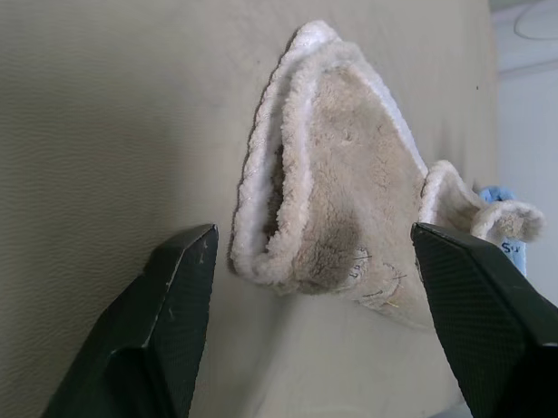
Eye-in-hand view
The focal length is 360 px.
the towel seen at (345, 197) z distance from camera (cm): 12.0
pixel (167, 35) z distance from camera (cm): 8.4
pixel (423, 404) z distance from camera (cm): 24.5
pixel (100, 308) z distance from camera (cm): 7.1
pixel (161, 123) z distance from camera (cm): 8.3
pixel (429, 263) z distance from camera (cm): 9.3
nearer item, pixel (397, 297) vs pixel (61, 229): pixel (61, 229)
true distance the towel seen at (345, 197) to pixel (167, 35) (cm): 7.1
